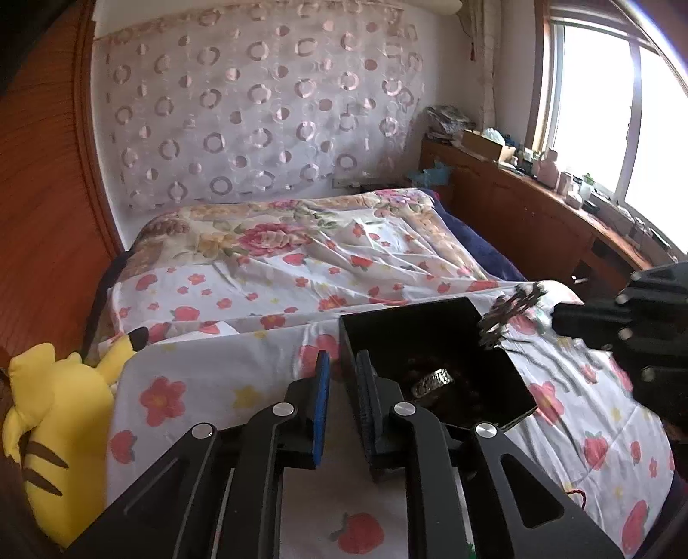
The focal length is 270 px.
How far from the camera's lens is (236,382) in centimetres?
22.0

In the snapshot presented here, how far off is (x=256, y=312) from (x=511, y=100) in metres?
2.157

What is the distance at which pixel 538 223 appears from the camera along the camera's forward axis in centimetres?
111.8

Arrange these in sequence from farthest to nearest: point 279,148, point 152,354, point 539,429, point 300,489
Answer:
point 279,148
point 152,354
point 539,429
point 300,489

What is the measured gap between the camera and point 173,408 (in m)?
0.189

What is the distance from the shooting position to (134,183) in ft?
4.294

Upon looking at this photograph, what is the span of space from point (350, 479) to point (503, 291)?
0.319 m

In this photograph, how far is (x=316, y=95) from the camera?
1409 millimetres

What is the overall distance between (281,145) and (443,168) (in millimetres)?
1135

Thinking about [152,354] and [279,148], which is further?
[279,148]

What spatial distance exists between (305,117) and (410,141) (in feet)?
2.791

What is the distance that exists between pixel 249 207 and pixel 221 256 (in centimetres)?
40.2

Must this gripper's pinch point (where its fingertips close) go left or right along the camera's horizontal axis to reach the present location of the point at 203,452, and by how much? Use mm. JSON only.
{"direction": "left", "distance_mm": 38}

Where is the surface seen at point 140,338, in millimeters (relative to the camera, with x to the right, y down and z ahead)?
(-431, 96, 433)

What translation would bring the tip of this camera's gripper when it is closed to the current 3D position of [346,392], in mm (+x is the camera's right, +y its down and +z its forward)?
(3, 52, 90)

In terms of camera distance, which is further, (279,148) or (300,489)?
(279,148)

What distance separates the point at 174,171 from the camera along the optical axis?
1399 millimetres

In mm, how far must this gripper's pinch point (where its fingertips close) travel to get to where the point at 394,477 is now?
116

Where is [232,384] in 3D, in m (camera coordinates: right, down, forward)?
(-0.102, 0.084, 0.218)

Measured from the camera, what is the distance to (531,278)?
124.2cm

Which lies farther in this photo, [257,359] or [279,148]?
[279,148]

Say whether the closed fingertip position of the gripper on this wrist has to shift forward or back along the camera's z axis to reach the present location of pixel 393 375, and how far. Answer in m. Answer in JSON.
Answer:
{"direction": "forward", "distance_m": 0.095}

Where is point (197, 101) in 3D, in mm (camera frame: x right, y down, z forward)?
(-928, -1216, 1156)

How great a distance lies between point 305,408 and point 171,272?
2.683ft

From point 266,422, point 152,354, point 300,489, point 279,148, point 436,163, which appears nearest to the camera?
point 266,422

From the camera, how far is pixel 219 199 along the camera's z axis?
1668mm

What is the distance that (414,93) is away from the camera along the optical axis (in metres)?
1.535
